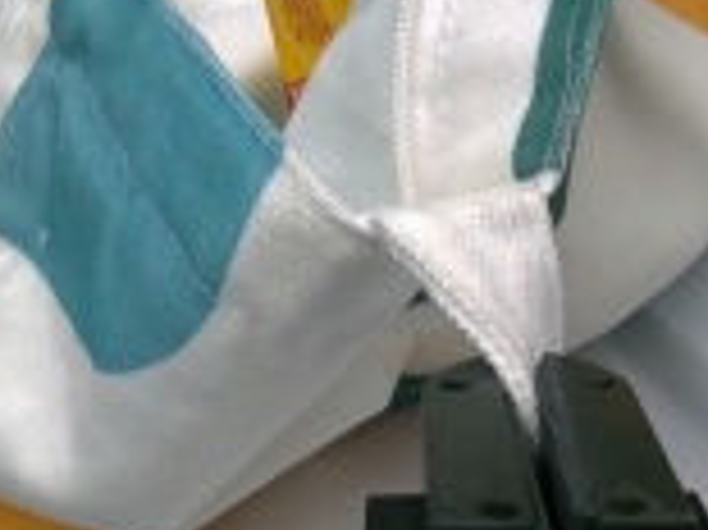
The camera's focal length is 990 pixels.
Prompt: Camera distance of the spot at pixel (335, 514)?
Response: It's roughly 10.1 inches from the lens.

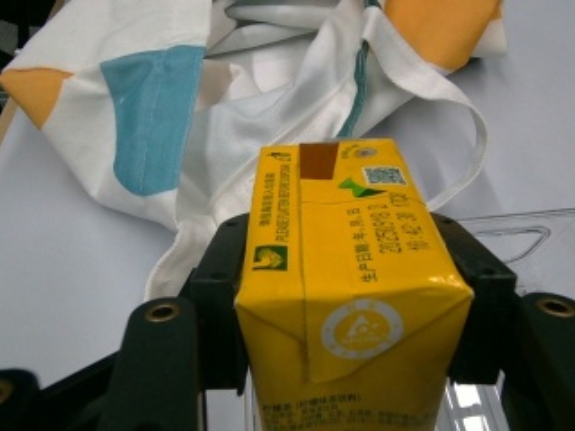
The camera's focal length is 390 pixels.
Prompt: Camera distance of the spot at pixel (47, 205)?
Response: It's roughly 9.7 inches from the lens.

